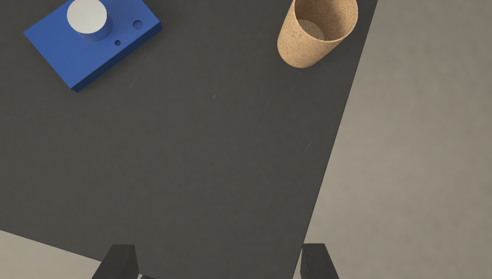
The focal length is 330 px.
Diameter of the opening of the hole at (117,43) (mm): 6
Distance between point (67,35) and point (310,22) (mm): 260
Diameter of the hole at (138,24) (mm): 10
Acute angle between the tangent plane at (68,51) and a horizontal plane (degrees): 0
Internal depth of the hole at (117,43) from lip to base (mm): 4
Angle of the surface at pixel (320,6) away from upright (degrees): 2
